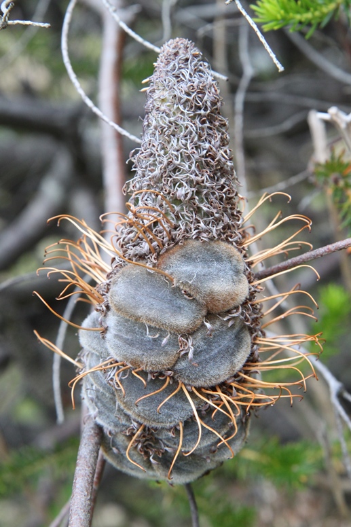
length the banksia cone at (x=179, y=293) please
(in cm) Tell me briefly. The maximum extent of the banksia cone at (x=179, y=293) is roughly 11.0 cm.
Say the depth of the banksia cone at (x=179, y=293). (in cm) Tell me briefly. The banksia cone at (x=179, y=293) has a depth from the camera of 18.4 cm.
